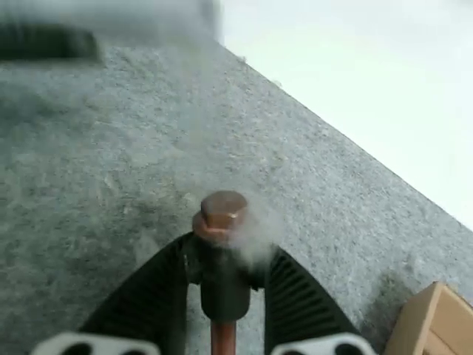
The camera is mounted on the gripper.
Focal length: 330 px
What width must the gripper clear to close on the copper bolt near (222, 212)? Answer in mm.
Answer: Something like 15 millimeters.
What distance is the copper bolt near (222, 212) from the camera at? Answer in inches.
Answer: Somewhere near 4.4 inches.
